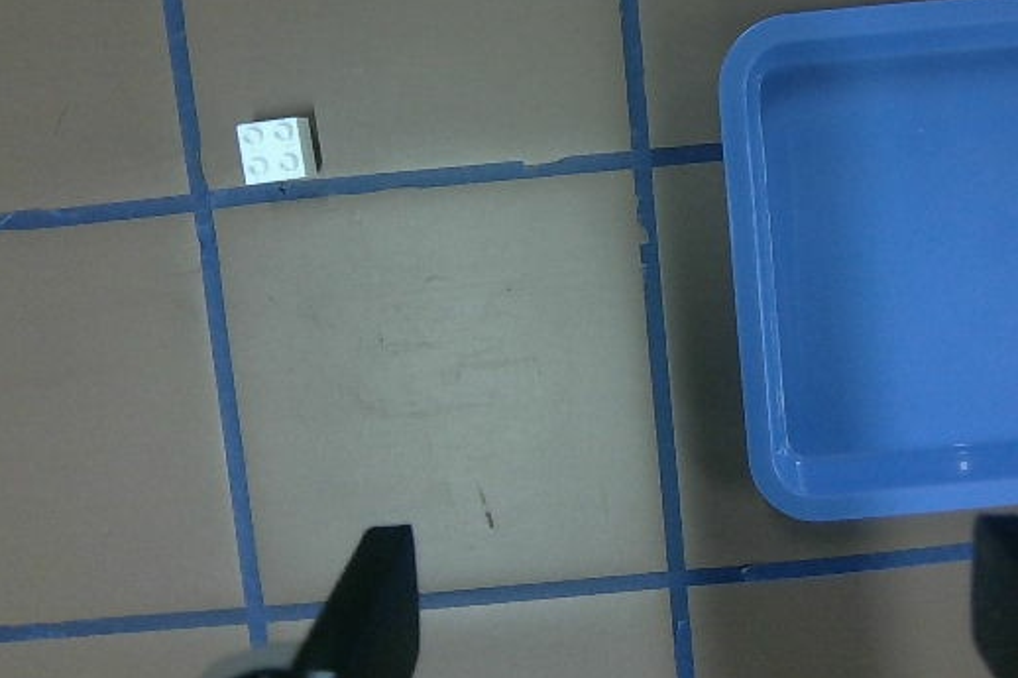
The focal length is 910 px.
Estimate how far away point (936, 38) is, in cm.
47.3
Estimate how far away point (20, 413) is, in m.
0.510
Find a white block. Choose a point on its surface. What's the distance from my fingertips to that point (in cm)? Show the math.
Where the fingertips would meet: at (687, 540), depth ≈ 16.0 cm
White block: at (278, 150), depth ≈ 47.5 cm
Ahead = object depth − fingertip depth = 47.5 − 16.0 = 31.5 cm
Right of the fingertips ≈ -18.9 cm
Down from the fingertips ≈ -9.1 cm
Distance = √(ahead² + right² + down²) = √(31.5² + (-18.9)² + (-9.1)²) = 37.8 cm
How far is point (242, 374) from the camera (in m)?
0.507
